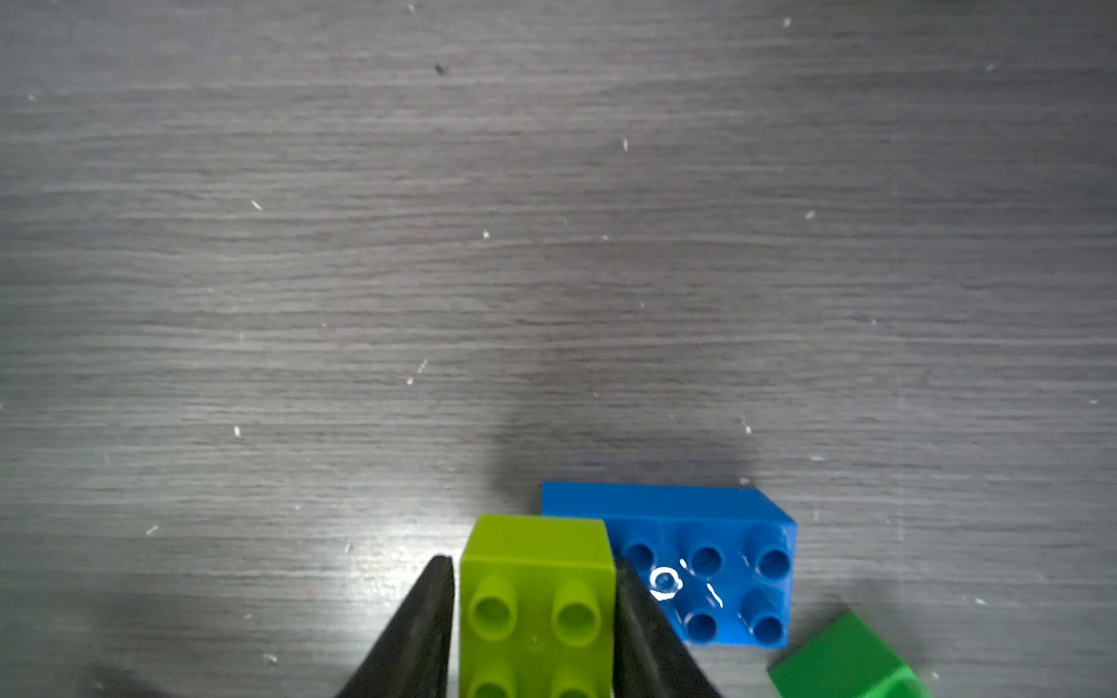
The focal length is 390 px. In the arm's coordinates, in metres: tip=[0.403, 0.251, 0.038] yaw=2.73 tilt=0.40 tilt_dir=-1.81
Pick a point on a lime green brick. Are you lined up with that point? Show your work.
Lime green brick: at (537, 563)
Spot straight below the gripper: (543, 575)
Error right in the picture: about 0.000 m
Error up in the picture: about 0.013 m
Picture right, in the arm's axes = (cos(yaw), sin(yaw)) = (cos(2.73), sin(2.73)) = (-0.916, 0.400)
Picture up, in the arm's axes = (-sin(yaw), cos(yaw)) = (-0.400, -0.916)
Move = error right * picture right + error up * picture up = 0.000 * (-0.916, 0.400) + 0.013 * (-0.400, -0.916) = (-0.005, -0.012) m
Target = tip + move = (0.403, 0.251) + (-0.005, -0.012) = (0.398, 0.239) m
Length of the move = sqrt((-0.005)^2 + (-0.012)^2) = 0.013 m
Lined up (within 0.02 m)? 0.013 < 0.02, so yes
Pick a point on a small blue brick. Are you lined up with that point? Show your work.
Small blue brick: at (707, 541)
Spot straight below the gripper: (543, 575)
Error right in the picture: about 0.040 m
Error up in the picture: about 0.009 m
Picture right, in the arm's axes = (cos(yaw), sin(yaw)) = (cos(2.73), sin(2.73)) = (-0.916, 0.400)
Picture up, in the arm's axes = (-sin(yaw), cos(yaw)) = (-0.400, -0.916)
Move = error right * picture right + error up * picture up = 0.040 * (-0.916, 0.400) + 0.009 * (-0.400, -0.916) = (-0.040, 0.008) m
Target = tip + move = (0.403, 0.251) + (-0.040, 0.008) = (0.363, 0.259) m
Length of the move = sqrt((-0.040)^2 + 0.008^2) = 0.041 m
Lined up (within 0.02 m)? 0.041 >= 0.02, so no
